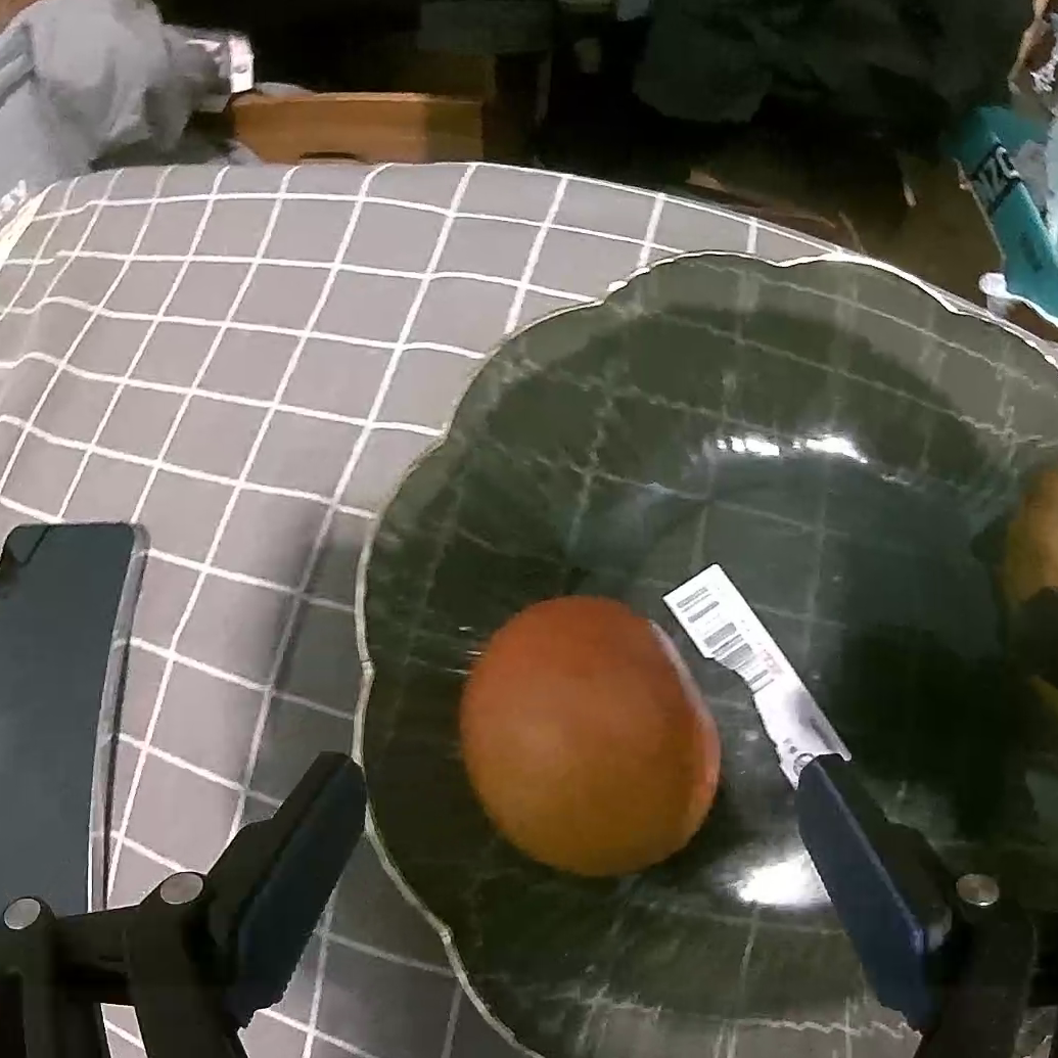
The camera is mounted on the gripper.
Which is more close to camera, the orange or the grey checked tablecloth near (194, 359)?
orange
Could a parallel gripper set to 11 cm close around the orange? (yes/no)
yes
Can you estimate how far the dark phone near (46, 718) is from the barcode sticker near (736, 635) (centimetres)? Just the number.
23.1
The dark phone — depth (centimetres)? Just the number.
15.1
